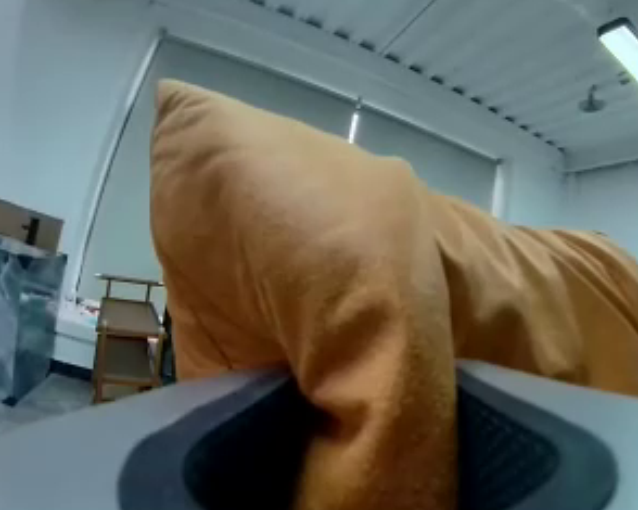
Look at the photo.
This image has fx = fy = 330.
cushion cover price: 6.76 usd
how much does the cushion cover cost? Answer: 6.76 usd
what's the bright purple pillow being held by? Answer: it's orange, not purple, and the gripper is holding it
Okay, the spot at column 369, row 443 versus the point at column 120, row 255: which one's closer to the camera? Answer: The spot at column 369, row 443
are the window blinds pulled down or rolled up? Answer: the blinds are pulled down over the window.
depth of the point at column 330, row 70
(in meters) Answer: 2.46 m
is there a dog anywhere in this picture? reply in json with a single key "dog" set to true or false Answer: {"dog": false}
